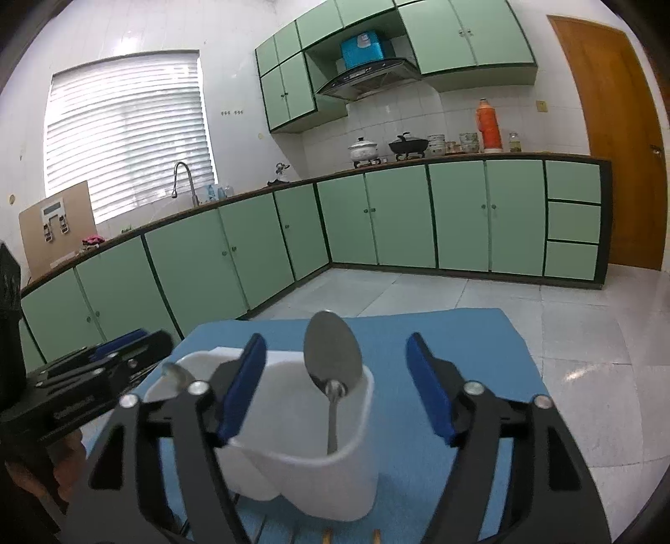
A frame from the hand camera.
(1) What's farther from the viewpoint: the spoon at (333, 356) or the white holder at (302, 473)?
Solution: The spoon
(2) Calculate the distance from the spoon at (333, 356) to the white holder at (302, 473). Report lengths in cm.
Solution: About 6.7 centimetres
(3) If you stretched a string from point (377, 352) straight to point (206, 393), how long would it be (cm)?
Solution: About 28.5 centimetres
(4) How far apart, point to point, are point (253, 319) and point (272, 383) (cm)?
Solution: About 155.7 centimetres
